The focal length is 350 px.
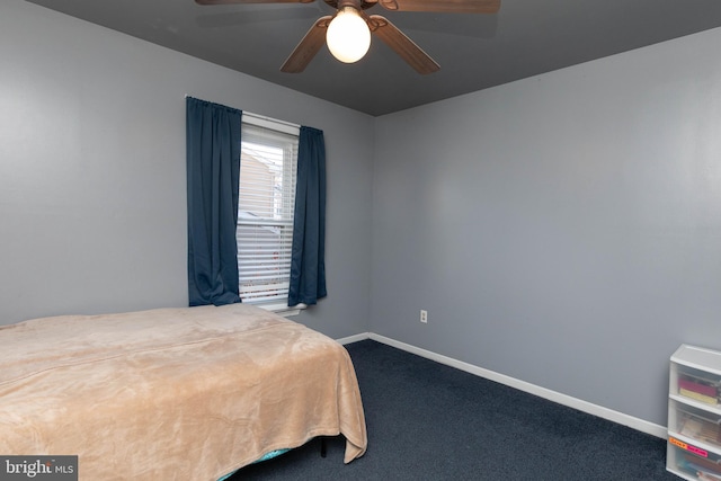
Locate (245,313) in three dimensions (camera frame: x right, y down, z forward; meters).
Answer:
(-0.81, 0.52, 2.47)

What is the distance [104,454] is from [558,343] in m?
2.81

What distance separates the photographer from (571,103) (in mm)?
2611

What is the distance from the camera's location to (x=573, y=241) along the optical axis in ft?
8.52

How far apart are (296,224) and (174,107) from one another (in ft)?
4.39

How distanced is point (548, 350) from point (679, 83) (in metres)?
1.99

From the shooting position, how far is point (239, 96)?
294 cm

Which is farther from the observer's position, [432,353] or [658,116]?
[432,353]

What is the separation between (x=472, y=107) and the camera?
10.4ft

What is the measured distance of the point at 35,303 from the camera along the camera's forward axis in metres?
2.14

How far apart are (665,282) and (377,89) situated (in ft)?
8.51

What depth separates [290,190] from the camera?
331 centimetres

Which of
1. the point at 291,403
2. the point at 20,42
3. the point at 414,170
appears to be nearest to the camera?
the point at 291,403

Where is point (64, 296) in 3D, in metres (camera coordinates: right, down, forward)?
(-1.89, 0.36, 2.23)

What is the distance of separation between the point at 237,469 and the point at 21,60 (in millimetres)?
2591

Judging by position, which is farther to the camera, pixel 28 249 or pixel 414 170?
pixel 414 170

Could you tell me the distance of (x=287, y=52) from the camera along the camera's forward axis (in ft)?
8.41

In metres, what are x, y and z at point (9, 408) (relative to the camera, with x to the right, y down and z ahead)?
(-1.16, 0.56, 1.16)

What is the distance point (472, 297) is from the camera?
3.18 m

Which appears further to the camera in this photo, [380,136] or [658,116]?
[380,136]

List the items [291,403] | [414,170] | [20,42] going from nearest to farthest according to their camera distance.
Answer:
1. [291,403]
2. [20,42]
3. [414,170]

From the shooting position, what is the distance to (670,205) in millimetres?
2217

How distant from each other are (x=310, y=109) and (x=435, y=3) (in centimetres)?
222
